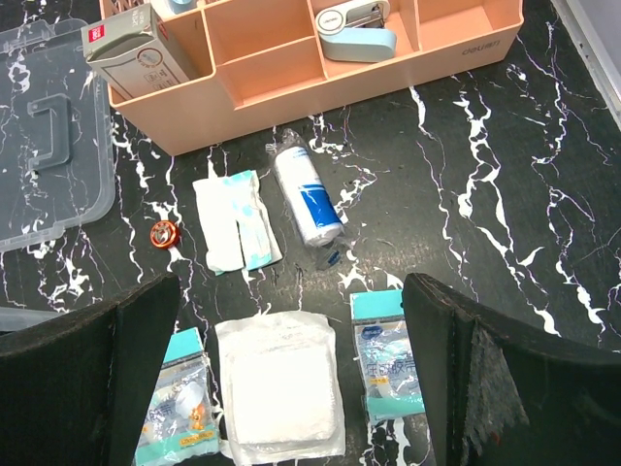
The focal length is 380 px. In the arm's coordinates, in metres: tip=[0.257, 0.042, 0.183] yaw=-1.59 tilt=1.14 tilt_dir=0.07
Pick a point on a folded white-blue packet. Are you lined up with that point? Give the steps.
Folded white-blue packet: pixel (233, 220)
Where the gripper would land if lowered vertically: (335, 307)
Gap right in the picture ≈ -0.086 m
Gap up in the picture ≈ 0.076 m
Picture right, in the arm's axes = (cos(yaw), sin(yaw)) = (cos(-1.59), sin(-1.59)) = (-0.019, -1.000)
Picture up, in the arm's axes = (-sin(yaw), cos(yaw)) = (1.000, -0.019)
Move = gap right · picture right + gap up · picture up = -0.086 · (-0.019, -1.000) + 0.076 · (1.000, -0.019) = (0.078, 0.085) m
Goal = tip + move = (0.257, 0.042) + (0.078, 0.085) = (0.335, 0.127) m
Distance to move = √(0.078² + 0.085²) = 0.115 m
Lined up (within 0.02 m)? 0.115 ≥ 0.02, so no
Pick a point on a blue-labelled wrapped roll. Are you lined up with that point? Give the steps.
Blue-labelled wrapped roll: pixel (308, 193)
Where the gripper would land if lowered vertically: (335, 307)
Gap right in the picture ≈ -0.017 m
Gap up in the picture ≈ 0.088 m
Picture right, in the arm's axes = (cos(yaw), sin(yaw)) = (cos(-1.59), sin(-1.59)) = (-0.019, -1.000)
Picture up, in the arm's axes = (-sin(yaw), cos(yaw)) = (1.000, -0.019)
Move = gap right · picture right + gap up · picture up = -0.017 · (-0.019, -1.000) + 0.088 · (1.000, -0.019) = (0.088, 0.015) m
Goal = tip + move = (0.257, 0.042) + (0.088, 0.015) = (0.345, 0.057) m
Distance to move = √(0.088² + 0.015²) = 0.089 m
Lined up (within 0.02 m)? 0.089 ≥ 0.02, so no
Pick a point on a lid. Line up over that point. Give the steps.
Lid: pixel (48, 147)
Where the gripper would land if lowered vertically: (335, 307)
Gap right in the picture ≈ -0.290 m
Gap up in the picture ≈ 0.166 m
Picture right, in the arm's axes = (cos(yaw), sin(yaw)) = (cos(-1.59), sin(-1.59)) = (-0.019, -1.000)
Picture up, in the arm's axes = (-sin(yaw), cos(yaw)) = (1.000, -0.019)
Move = gap right · picture right + gap up · picture up = -0.290 · (-0.019, -1.000) + 0.166 · (1.000, -0.019) = (0.172, 0.287) m
Goal = tip + move = (0.257, 0.042) + (0.172, 0.287) = (0.429, 0.329) m
Distance to move = √(0.172² + 0.287²) = 0.335 m
Lined up already (within 0.02 m)? 0.335 ≥ 0.02, so no
